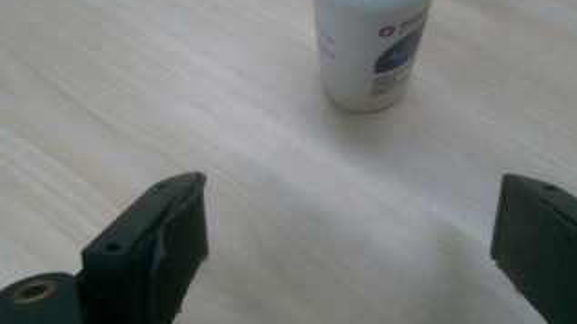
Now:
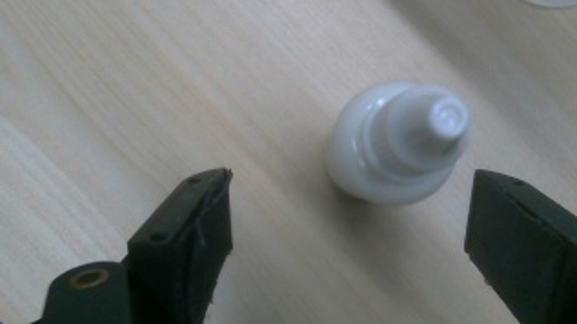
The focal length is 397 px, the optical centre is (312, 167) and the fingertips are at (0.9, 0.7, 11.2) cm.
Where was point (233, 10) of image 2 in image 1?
out of view
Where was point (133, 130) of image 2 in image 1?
[128, 107]
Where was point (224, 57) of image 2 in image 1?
[207, 27]
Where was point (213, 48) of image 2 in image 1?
[195, 22]
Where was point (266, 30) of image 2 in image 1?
out of view
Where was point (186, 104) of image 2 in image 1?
[177, 73]
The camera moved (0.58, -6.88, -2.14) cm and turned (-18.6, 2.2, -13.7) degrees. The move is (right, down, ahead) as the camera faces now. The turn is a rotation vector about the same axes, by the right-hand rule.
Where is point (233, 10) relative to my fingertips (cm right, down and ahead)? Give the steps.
Same point in image 1: out of view, so can't triangulate
Estimated depth ≈ 14.9 cm
Right of the camera = (x - centre x) · depth / focal length = (233 - 312) · 14.9 / 397 = -3.0 cm
Down from the camera = (y - centre y) · depth / focal length = (10 - 167) · 14.9 / 397 = -5.9 cm
From the fingertips = (right, down, depth) - fingertips = (-3.0, -5.9, 14.9) - (0.9, 0.7, 11.2) = (-3.9, -6.6, 3.7) cm
Between the fingers? no
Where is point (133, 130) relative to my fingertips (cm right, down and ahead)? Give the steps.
Same point in image 1: (128, 107)
Lens distortion: small
Without the rotation = (128, 107) rotated by (18.6, -2.2, 13.7) degrees = (122, -92)
Shift in y = -92 - 130 = -222 px
Pixels from centre = -92 - 167 = -259 px
Depth = (focal length · move down - pixels from centre · move ahead) / shift = (397 · (-6.88) - (-259) · (-2.14)) / (-222) = (-2731.36 - 554.26) / (-222) = -3285.62 / (-222) = 14.8 cm
Right of the camera = (x - centre x) · depth / focal length = (133 - 312) · 14.8 / 397 = -6.7 cm
Down from the camera = (y - centre y) · depth / focal length = (130 - 167) · 14.8 / 397 = -1.4 cm
From the fingertips = (right, down, depth) - fingertips = (-6.7, -1.4, 14.8) - (0.9, 0.7, 11.2) = (-7.6, -2.1, 3.6) cm
Between the fingers? no
